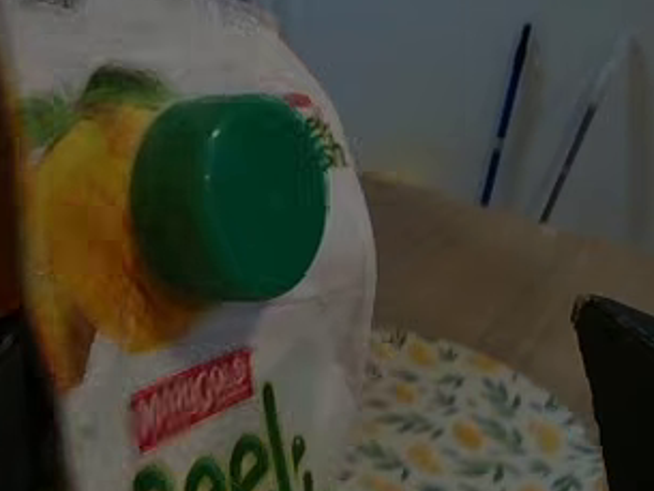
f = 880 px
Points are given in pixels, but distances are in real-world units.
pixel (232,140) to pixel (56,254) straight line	25 millimeters
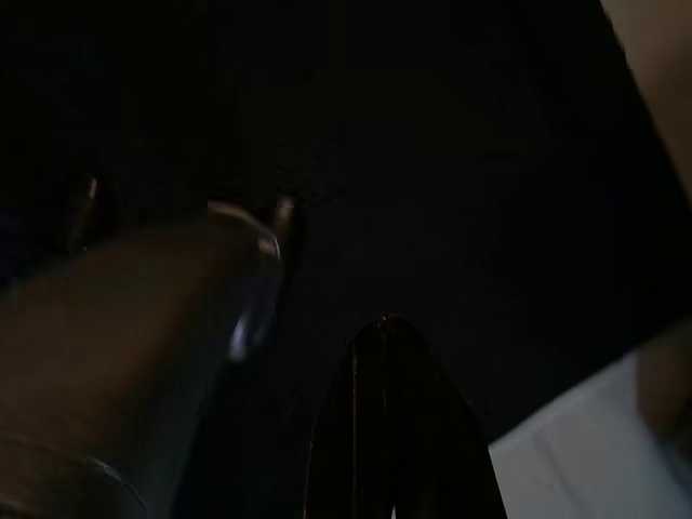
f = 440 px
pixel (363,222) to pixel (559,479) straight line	536 millimeters
